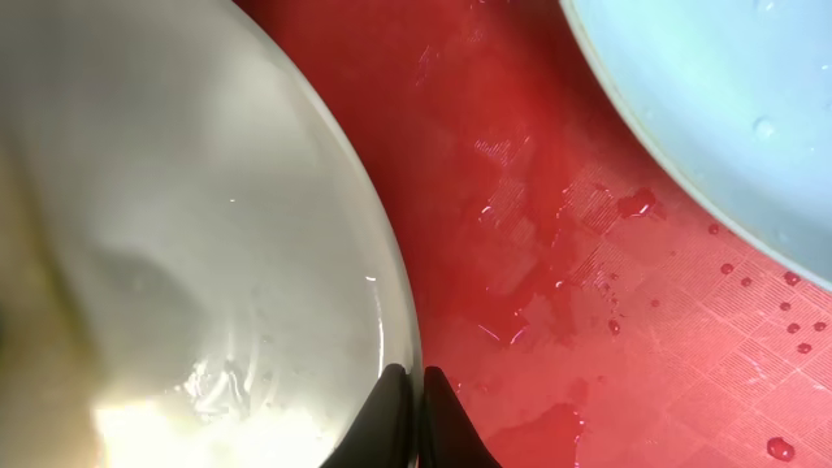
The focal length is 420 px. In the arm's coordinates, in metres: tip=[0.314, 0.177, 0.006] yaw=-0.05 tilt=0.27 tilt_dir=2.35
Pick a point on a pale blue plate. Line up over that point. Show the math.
Pale blue plate: at (728, 117)
Spot straight below the gripper: (421, 358)
Error right in the image ≈ 0.056 m
Error up in the image ≈ 0.059 m
Image right, in the arm's axes = (cos(yaw), sin(yaw)) = (cos(-0.05), sin(-0.05)) = (0.999, -0.050)
Image up, in the arm's axes = (-sin(yaw), cos(yaw)) = (0.050, 0.999)
Move = error right * image right + error up * image up = 0.056 * (0.999, -0.050) + 0.059 * (0.050, 0.999) = (0.059, 0.056) m
Goal = tip + move = (0.314, 0.177) + (0.059, 0.056) = (0.373, 0.233) m
Length of the move = sqrt(0.059^2 + 0.056^2) = 0.081 m
Lined up already (within 0.02 m)? 0.081 >= 0.02, so no
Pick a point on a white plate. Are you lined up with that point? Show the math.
White plate: at (170, 196)
Spot straight below the gripper: (421, 358)
Error right in the image ≈ -0.065 m
Error up in the image ≈ 0.039 m
Image right, in the arm's axes = (cos(yaw), sin(yaw)) = (cos(-0.05), sin(-0.05)) = (0.999, -0.050)
Image up, in the arm's axes = (-sin(yaw), cos(yaw)) = (0.050, 0.999)
Move = error right * image right + error up * image up = -0.065 * (0.999, -0.050) + 0.039 * (0.050, 0.999) = (-0.063, 0.042) m
Goal = tip + move = (0.314, 0.177) + (-0.063, 0.042) = (0.251, 0.219) m
Length of the move = sqrt((-0.063)^2 + 0.042^2) = 0.076 m
Lined up (within 0.02 m)? 0.076 >= 0.02, so no
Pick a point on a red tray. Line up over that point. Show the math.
Red tray: at (546, 260)
Spot straight below the gripper: (421, 358)
Error right in the image ≈ 0.028 m
Error up in the image ≈ 0.027 m
Image right, in the arm's axes = (cos(yaw), sin(yaw)) = (cos(-0.05), sin(-0.05)) = (0.999, -0.050)
Image up, in the arm's axes = (-sin(yaw), cos(yaw)) = (0.050, 0.999)
Move = error right * image right + error up * image up = 0.028 * (0.999, -0.050) + 0.027 * (0.050, 0.999) = (0.029, 0.026) m
Goal = tip + move = (0.314, 0.177) + (0.029, 0.026) = (0.343, 0.203) m
Length of the move = sqrt(0.029^2 + 0.026^2) = 0.039 m
Lined up already (within 0.02 m)? 0.039 >= 0.02, so no
